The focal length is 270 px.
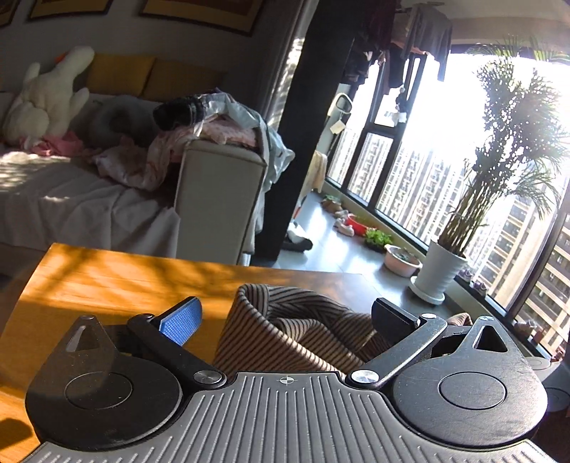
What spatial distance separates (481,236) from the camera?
1.696 m

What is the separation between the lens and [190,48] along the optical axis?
1.132m

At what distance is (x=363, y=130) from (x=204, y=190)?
3089 mm

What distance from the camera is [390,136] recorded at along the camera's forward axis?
2.761 meters

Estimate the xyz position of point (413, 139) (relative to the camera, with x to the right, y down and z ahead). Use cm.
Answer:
(135.5, -102.0, 246.8)

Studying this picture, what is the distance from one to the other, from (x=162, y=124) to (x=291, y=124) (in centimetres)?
65.3

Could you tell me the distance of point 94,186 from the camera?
67.2 centimetres

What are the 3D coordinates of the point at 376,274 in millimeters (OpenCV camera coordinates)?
(680, 295, 1908)

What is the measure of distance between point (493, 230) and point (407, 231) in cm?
93.2

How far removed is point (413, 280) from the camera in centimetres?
183.3

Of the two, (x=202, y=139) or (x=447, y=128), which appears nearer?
(x=202, y=139)

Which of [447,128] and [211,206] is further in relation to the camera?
[447,128]

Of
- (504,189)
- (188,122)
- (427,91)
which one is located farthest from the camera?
(427,91)

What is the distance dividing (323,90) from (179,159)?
83.7cm

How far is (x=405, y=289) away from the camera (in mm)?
1813

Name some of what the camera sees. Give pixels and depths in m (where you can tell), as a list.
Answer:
- white plush toy [46, 100]
- potted palm [441, 270]: 1.587 m
- dark pillar [306, 124]: 1.227 m
- sofa [71, 192]: 0.611 m

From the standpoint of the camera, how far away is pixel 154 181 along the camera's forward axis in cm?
72.9

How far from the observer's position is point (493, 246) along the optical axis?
158.7 cm
